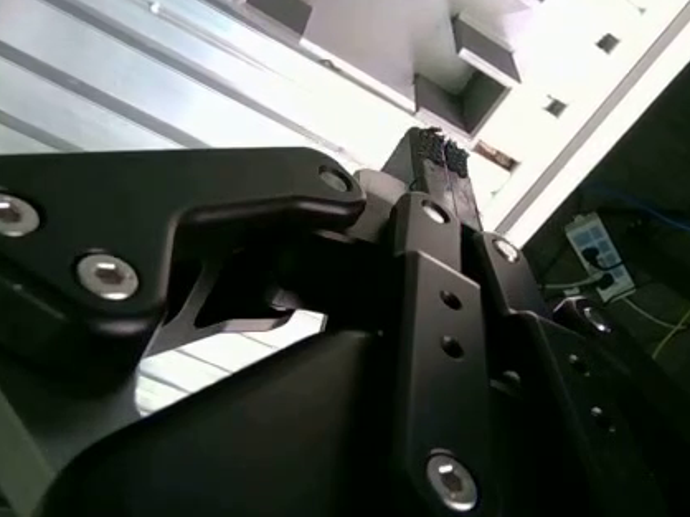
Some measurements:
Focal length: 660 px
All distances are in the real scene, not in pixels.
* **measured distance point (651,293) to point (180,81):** 1.33 meters
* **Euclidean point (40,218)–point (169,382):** 0.44 meters
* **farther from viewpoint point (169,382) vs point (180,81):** point (169,382)
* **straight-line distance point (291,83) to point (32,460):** 0.30 meters
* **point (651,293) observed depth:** 1.42 meters
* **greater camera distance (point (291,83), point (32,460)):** point (291,83)
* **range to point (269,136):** 0.37 meters
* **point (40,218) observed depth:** 0.08 meters
